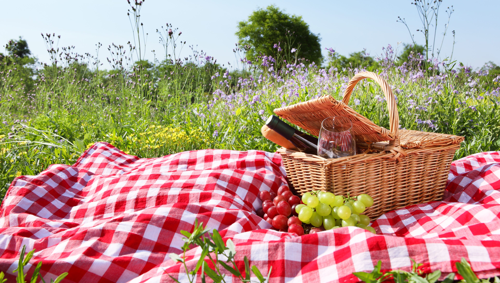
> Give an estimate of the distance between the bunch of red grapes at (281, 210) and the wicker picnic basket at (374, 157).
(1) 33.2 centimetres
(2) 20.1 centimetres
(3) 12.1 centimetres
2
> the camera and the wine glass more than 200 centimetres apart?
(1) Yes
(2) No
2
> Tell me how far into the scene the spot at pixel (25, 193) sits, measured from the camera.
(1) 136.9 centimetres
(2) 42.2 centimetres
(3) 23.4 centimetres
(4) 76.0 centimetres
4
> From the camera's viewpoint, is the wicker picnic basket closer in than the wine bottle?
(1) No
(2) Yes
2
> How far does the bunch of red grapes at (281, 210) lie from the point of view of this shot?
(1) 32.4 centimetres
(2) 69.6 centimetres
2
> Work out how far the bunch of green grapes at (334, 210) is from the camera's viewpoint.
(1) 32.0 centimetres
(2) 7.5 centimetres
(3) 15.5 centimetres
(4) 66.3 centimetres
4
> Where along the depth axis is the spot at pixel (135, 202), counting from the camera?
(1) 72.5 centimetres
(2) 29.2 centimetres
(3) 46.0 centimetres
1
